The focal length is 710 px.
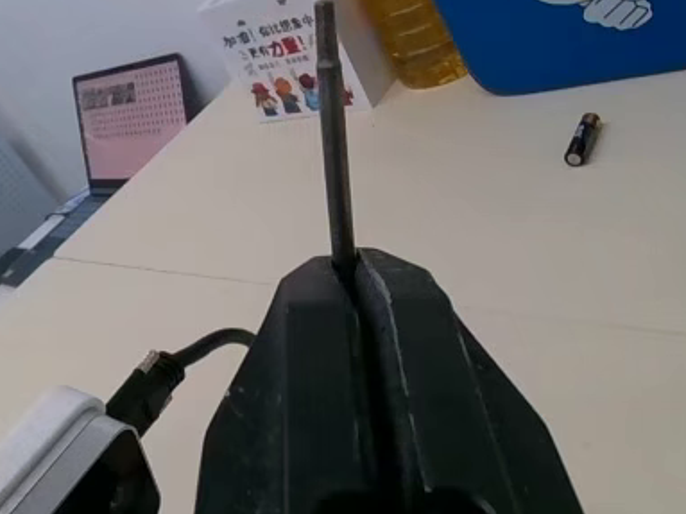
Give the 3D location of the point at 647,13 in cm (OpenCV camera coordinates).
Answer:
(21.1, -17.0, 49.9)

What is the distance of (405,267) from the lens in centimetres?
8.8

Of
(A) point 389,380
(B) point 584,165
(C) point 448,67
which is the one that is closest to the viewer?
(A) point 389,380

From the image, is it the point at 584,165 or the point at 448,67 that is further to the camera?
the point at 448,67

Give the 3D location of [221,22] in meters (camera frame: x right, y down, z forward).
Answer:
(-0.129, -0.250, 0.726)

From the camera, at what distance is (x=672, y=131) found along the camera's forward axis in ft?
1.561

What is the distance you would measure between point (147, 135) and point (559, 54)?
0.724 meters

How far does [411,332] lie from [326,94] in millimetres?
39

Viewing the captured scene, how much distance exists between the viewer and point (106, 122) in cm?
116.1

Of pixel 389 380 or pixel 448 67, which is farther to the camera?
pixel 448 67

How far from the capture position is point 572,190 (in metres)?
0.476

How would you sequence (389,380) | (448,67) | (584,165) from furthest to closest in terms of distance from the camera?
(448,67)
(584,165)
(389,380)

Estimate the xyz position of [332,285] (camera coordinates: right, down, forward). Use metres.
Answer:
(-0.001, 0.003, 0.085)

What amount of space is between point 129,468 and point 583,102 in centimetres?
46.2

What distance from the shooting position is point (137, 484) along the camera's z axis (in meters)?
0.189

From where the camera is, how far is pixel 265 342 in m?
0.076

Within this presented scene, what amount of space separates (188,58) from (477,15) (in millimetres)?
568

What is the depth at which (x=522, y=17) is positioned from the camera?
21.25 inches

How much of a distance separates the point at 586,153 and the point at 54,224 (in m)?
1.055

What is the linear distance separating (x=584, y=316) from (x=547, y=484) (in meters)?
0.348

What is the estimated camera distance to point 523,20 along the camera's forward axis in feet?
1.775

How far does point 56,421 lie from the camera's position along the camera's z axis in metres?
0.182
